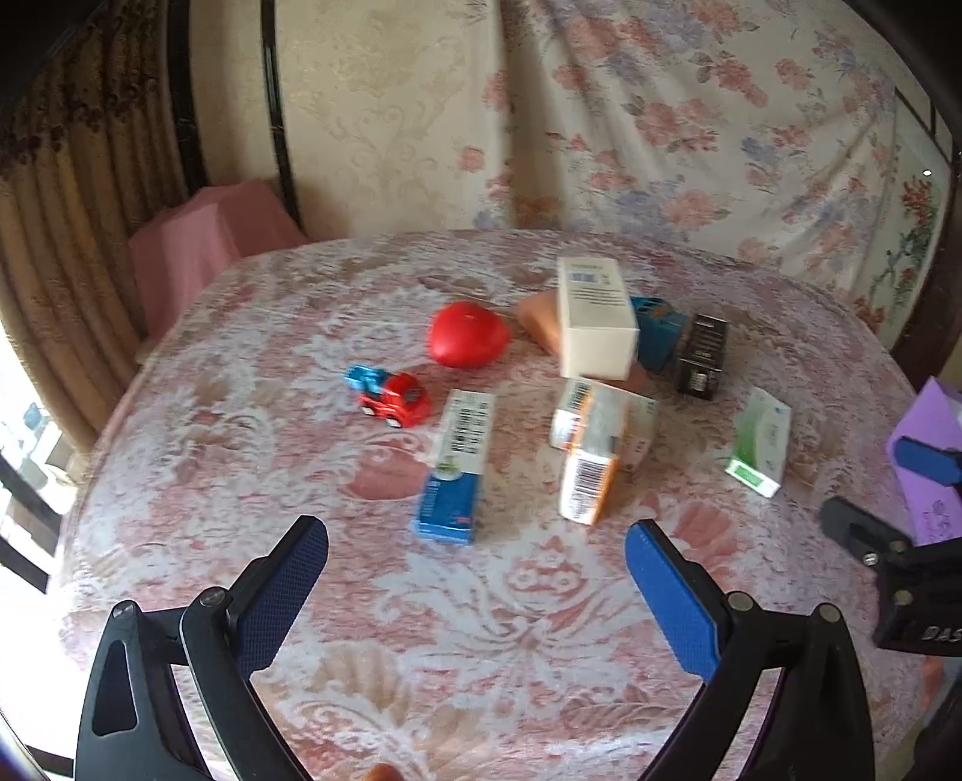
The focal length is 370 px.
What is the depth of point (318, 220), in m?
0.81
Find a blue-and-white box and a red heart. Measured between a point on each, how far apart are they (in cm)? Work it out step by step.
Blue-and-white box: at (452, 489), depth: about 22.0 cm
Red heart: at (466, 337), depth: about 29.3 cm
Difference in the image plane: about 10.7 cm
Depth difference = 29.3 - 22.0 = 7.3 cm
Distance = sqrt(difference in the image plane^2 + depth difference^2) = sqrt(10.7^2 + 7.3^2) = 13.0 cm
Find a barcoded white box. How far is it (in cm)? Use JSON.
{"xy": [596, 315], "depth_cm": 23.8}
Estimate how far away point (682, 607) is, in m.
0.07
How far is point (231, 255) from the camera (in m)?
0.60
